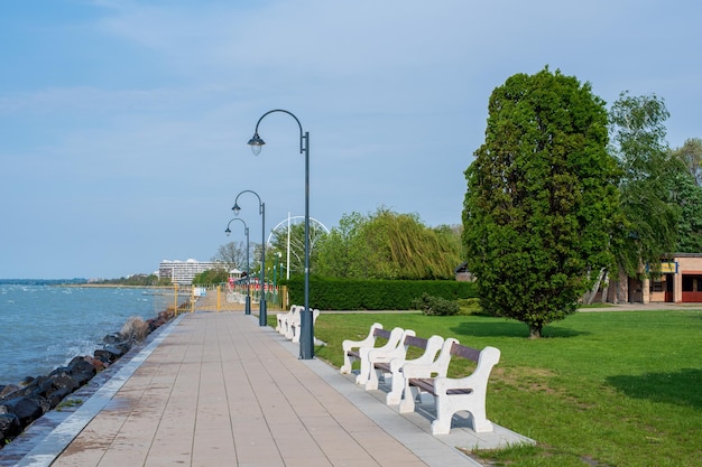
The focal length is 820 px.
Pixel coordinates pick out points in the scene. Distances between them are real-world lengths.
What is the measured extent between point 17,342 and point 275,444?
3250 centimetres

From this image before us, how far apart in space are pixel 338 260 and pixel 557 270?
3549 cm

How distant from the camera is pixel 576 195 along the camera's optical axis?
23000 mm

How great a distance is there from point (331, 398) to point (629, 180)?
157ft

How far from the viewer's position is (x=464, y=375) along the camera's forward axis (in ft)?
50.0

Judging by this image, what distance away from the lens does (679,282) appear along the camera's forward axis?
60.8 metres

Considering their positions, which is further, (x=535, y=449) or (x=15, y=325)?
(x=15, y=325)

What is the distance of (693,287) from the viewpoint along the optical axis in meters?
63.5

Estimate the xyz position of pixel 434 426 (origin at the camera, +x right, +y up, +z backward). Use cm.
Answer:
(90, -208, -884)

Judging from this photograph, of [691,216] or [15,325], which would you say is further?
[691,216]

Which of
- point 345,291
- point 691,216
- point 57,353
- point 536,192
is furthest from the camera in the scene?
point 691,216

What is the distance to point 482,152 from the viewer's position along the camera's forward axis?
80.1 feet

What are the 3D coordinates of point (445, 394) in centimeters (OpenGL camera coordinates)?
(103, -175, -890)

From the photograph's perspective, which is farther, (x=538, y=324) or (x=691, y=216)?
(x=691, y=216)

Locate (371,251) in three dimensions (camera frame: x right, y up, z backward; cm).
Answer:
(152, -132, -6012)

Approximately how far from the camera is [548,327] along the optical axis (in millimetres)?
29688

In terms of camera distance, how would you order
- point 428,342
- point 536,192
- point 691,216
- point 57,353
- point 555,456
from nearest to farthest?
point 555,456
point 428,342
point 536,192
point 57,353
point 691,216

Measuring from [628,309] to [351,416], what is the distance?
139 feet

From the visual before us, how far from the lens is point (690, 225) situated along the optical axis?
72.4 m

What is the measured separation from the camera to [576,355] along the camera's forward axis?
741 inches

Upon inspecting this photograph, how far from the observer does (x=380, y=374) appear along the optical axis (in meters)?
14.6

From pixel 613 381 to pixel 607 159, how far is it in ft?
35.2

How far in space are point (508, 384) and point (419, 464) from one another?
6.64 metres
